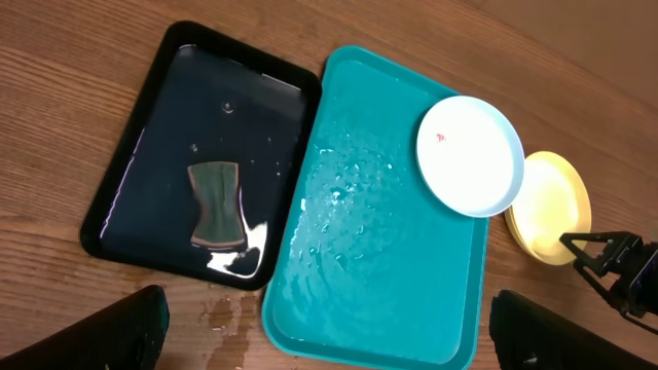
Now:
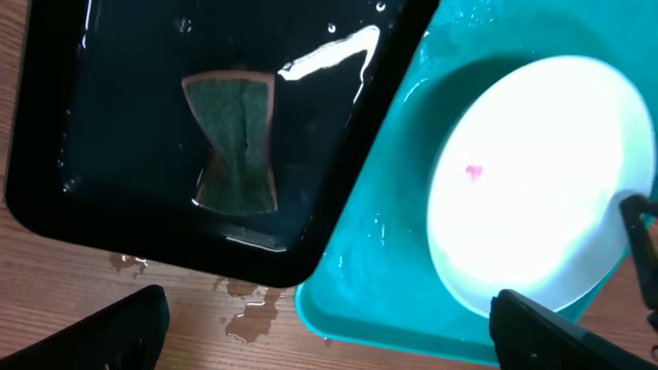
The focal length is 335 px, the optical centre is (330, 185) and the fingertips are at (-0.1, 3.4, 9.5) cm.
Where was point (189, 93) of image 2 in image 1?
[192, 171]
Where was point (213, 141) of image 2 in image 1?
[203, 200]
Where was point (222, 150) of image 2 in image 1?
[209, 203]
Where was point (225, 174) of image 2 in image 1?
[211, 217]
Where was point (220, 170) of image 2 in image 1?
[207, 216]
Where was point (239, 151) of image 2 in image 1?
[220, 202]
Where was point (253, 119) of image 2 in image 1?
[228, 184]
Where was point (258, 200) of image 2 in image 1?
[232, 234]
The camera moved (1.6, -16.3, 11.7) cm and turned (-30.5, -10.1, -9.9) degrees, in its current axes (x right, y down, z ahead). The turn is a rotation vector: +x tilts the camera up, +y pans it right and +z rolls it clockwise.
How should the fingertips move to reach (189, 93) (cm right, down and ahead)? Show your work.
Same point in image 1: (192, 171)
Lens distortion: small
Without the rotation = (192, 171) rotated by (30.5, 10.1, 9.9) degrees = (260, -48)
Disparity in y = -48 - 93 = -141 px
Pixels from centre = -48 - 185 = -233 px
Depth = (focal length × move down - pixels from centre × move ahead) / disparity = (335 × (-16.3) - (-233) × 11.7) / (-141) = (-5460.5 - (-2726.1)) / (-141) = -2734.4 / (-141) = 19.4 cm
Right of the camera = (x - centre x) × depth / focal length = (189 - 330) × 19.4 / 335 = -8.2 cm
Down from the camera = (y - centre y) × depth / focal length = (93 - 185) × 19.4 / 335 = -5.3 cm
From the fingertips = (right, down, depth) - fingertips = (-8.2, -5.3, 19.4) - (-0.1, 3.4, 9.5) = (-8.1, -8.7, 9.9) cm
Between the fingers? no
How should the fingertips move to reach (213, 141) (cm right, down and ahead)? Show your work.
Same point in image 1: (203, 200)
Lens distortion: small
Without the rotation = (203, 200) rotated by (30.5, 10.1, 9.9) degrees = (271, -8)
Disparity in y = -8 - 141 = -149 px
Pixels from centre = -8 - 185 = -193 px
Depth = (focal length × move down - pixels from centre × move ahead) / disparity = (335 × (-16.3) - (-193) × 11.7) / (-149) = (-5460.5 - (-2258.1)) / (-149) = -3202.4 / (-149) = 21.5 cm
Right of the camera = (x - centre x) × depth / focal length = (213 - 330) × 21.5 / 335 = -7.5 cm
Down from the camera = (y - centre y) × depth / focal length = (141 - 185) × 21.5 / 335 = -2.8 cm
From the fingertips = (right, down, depth) - fingertips = (-7.5, -2.8, 21.5) - (-0.1, 3.4, 9.5) = (-7.4, -6.2, 12.0) cm
Between the fingers? no
